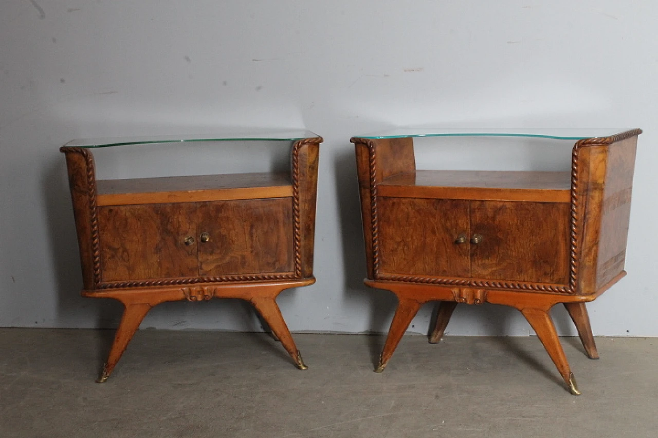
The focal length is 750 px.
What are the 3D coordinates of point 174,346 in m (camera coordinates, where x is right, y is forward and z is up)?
(-0.59, 2.88, -0.49)

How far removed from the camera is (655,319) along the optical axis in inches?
109

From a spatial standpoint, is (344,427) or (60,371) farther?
(60,371)

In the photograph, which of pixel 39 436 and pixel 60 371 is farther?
pixel 60 371

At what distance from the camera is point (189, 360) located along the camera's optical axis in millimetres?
2717

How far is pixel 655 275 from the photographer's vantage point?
108 inches

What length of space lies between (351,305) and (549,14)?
1311 millimetres

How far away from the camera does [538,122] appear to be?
269 centimetres

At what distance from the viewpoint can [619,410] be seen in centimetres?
219

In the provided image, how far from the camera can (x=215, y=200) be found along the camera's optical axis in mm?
2451

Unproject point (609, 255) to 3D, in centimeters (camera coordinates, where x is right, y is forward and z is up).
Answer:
(89, 236, -12)

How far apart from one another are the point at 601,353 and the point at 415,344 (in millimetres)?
664

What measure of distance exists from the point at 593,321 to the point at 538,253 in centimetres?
71

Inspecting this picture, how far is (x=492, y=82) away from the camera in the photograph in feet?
8.85

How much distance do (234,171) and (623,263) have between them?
146cm

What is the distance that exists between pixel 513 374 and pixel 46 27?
2181mm

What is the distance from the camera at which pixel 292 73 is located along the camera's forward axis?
2.83 metres

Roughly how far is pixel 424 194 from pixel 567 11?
862mm

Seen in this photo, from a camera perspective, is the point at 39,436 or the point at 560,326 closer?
the point at 39,436

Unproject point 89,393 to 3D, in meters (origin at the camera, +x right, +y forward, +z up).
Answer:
(-0.78, 2.45, -0.57)

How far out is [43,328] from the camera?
3.15 m
